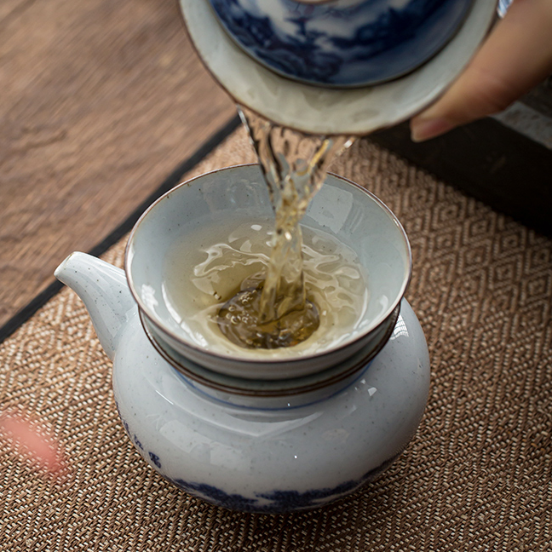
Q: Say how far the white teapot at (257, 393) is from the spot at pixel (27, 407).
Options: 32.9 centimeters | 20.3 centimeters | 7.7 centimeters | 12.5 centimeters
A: 12.5 centimeters
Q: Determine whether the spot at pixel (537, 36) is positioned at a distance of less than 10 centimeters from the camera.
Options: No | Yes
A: No
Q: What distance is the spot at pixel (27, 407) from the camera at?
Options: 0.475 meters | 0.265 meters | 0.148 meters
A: 0.475 meters
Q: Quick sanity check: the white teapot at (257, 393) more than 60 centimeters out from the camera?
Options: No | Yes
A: No
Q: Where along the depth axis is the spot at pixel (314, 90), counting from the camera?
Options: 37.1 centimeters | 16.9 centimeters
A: 37.1 centimeters
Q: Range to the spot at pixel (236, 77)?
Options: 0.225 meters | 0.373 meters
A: 0.373 meters
